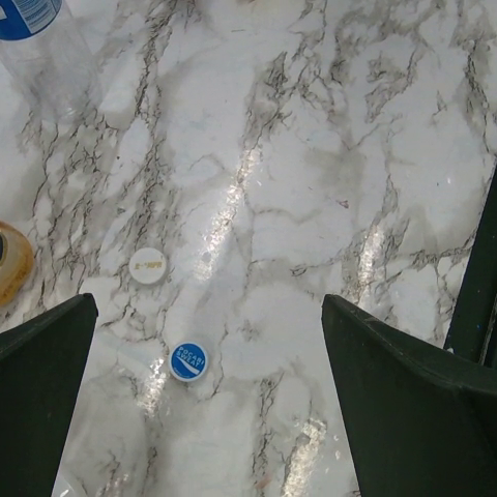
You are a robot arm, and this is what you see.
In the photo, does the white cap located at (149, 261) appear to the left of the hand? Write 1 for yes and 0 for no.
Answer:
1
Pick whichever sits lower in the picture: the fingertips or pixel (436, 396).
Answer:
pixel (436, 396)
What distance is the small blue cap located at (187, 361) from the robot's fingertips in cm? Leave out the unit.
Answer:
15.3
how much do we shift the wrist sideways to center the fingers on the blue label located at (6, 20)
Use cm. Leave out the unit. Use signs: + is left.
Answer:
+12.5
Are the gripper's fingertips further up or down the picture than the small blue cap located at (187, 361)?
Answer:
up
